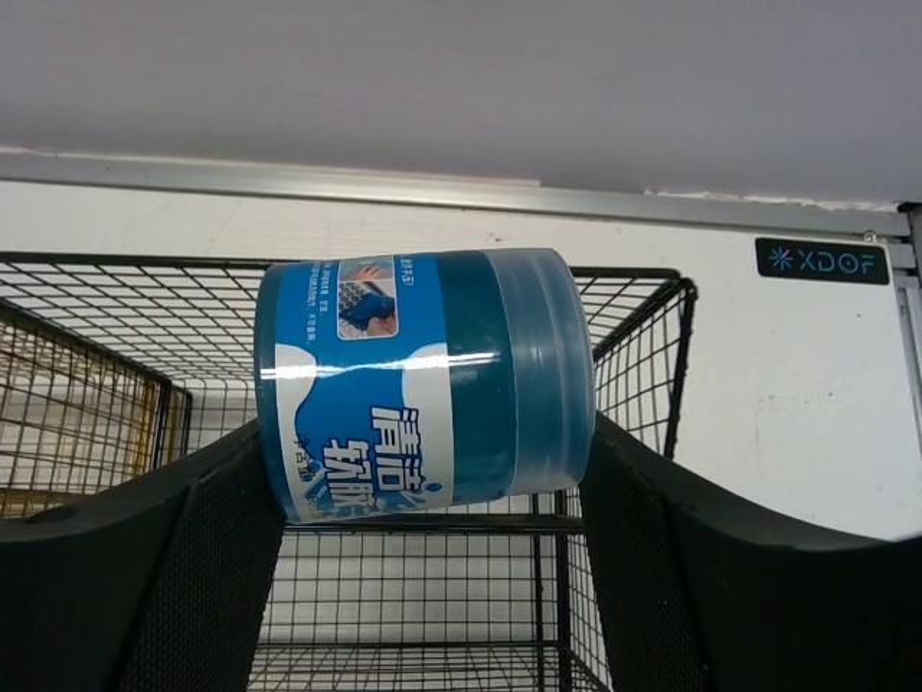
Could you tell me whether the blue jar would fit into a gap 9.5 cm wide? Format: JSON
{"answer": true}
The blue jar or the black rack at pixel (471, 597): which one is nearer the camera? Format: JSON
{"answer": "blue jar"}
